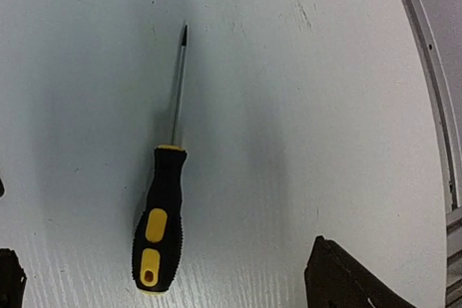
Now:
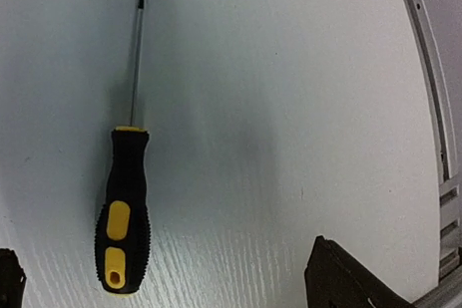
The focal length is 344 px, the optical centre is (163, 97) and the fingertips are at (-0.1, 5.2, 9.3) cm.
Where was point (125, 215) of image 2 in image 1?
[162, 221]
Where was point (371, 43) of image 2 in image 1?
[384, 80]
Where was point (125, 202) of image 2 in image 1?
[163, 210]
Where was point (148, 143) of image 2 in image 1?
[185, 160]
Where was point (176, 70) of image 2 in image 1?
[211, 100]
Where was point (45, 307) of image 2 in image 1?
[78, 305]
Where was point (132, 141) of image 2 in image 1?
[172, 158]
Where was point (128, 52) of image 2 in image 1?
[171, 82]
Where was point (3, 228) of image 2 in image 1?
[48, 230]
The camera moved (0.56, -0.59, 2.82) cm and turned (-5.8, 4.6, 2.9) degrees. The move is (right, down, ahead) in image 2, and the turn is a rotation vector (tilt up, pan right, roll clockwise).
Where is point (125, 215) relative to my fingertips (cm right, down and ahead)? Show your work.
Match in image 1: (162, 221)
Lens distortion: small
Without the rotation = (162, 221) rotated by (5.8, -4.6, -2.9) degrees = (140, 184)
Shift in y = 184 - 215 = -31 px
Pixels from centre = 184 - 97 = 87 px
Depth = (focal length * move down - pixels from centre * move ahead) / shift = (344 * (-0.59) - 87 * 2.82) / (-31) = (-202.96 - 245.34) / (-31) = -448.3 / (-31) = 14.5 cm
Right of the camera: about -1.7 cm
Down from the camera: about 5.2 cm
From the fingertips = (right, down, depth) - fingertips = (-1.7, 5.2, 14.5) - (-0.1, 5.2, 9.3) = (-1.6, 0.0, 5.2) cm
Would closing now pinch that exact spot? no
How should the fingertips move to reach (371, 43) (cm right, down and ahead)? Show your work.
Match in image 1: (384, 80)
Lens distortion: too large to triangulate
Estimated depth: about 18.7 cm
Right of the camera: about 13.1 cm
Down from the camera: about -3.4 cm
From the fingertips = (right, down, depth) - fingertips = (13.1, -3.4, 18.7) - (-0.1, 5.2, 9.3) = (13.2, -8.6, 9.4) cm
Would closing now pinch that exact spot? no
